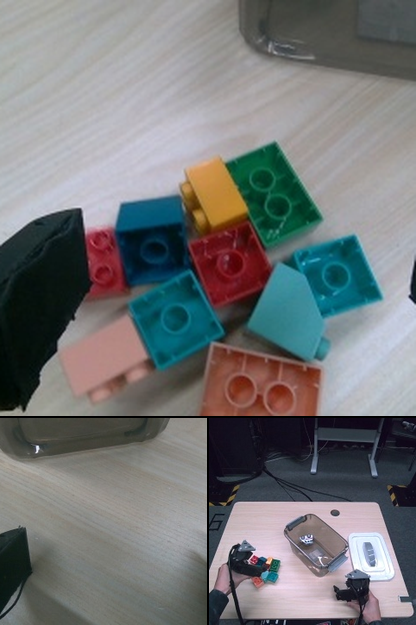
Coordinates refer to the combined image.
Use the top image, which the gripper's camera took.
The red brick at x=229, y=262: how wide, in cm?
approx. 3.1 cm
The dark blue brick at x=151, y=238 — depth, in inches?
approx. 6.9 in
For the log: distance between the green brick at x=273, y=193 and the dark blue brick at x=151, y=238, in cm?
approx. 6.5 cm
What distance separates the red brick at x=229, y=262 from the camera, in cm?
approx. 17.6 cm
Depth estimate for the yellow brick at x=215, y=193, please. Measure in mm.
approx. 175 mm
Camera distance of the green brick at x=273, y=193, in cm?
approx. 19.3 cm
